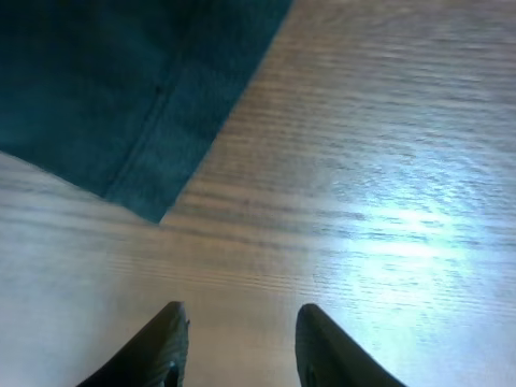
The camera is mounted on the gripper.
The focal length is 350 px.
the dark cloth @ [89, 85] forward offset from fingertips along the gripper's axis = 2 in
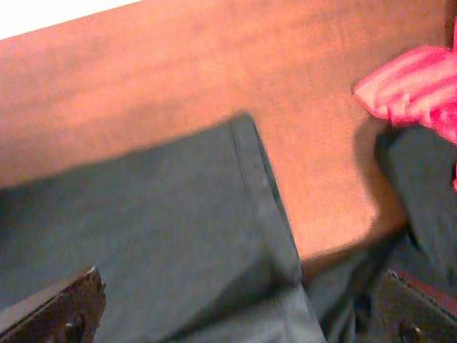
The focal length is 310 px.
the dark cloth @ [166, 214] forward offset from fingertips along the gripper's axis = 8 in
